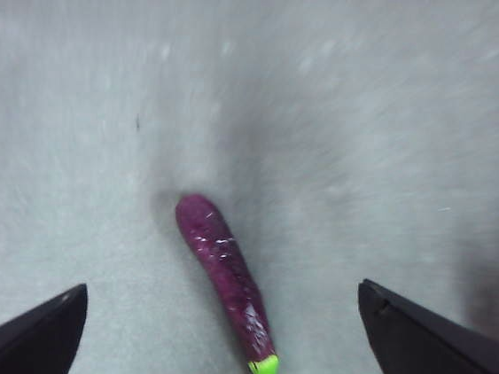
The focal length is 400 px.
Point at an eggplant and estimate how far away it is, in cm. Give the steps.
Pixel: (223, 267)
Endpoints: (187, 194), (277, 373)
Apparent size = √((277 − 187)² + (373 − 194)²) = 200 px
True size ≈ 16.2 cm
Distance = focal length × true size / apparent size = 400 × 16.2 / 200 = 32.4 cm
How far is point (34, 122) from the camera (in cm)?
39.8
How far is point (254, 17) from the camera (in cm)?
43.1
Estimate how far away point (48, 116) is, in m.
0.40
